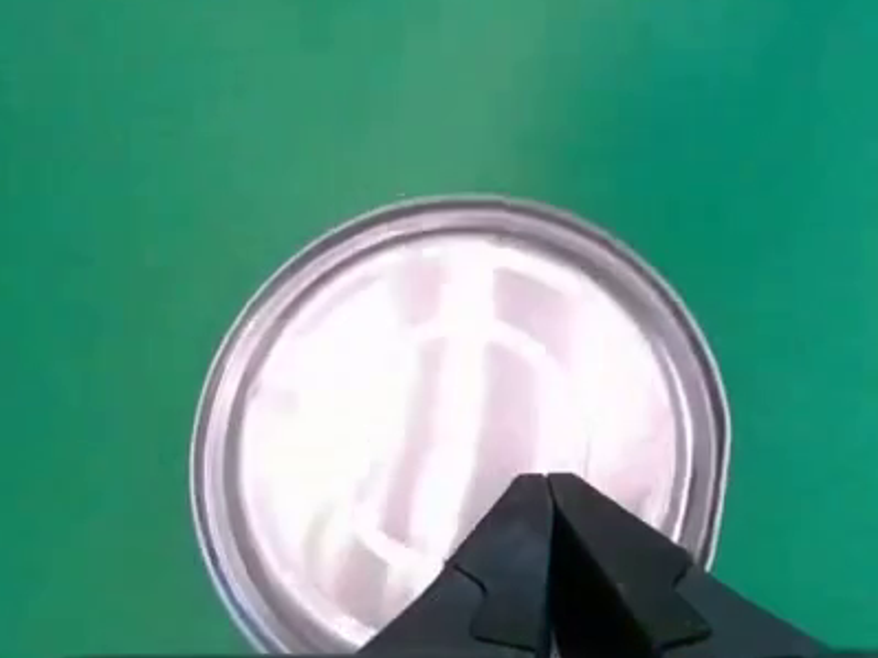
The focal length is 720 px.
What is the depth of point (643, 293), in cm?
13.5
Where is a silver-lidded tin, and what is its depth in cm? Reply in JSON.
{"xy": [467, 348], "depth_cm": 13.4}
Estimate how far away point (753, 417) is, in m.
0.129
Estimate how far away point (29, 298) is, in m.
0.148
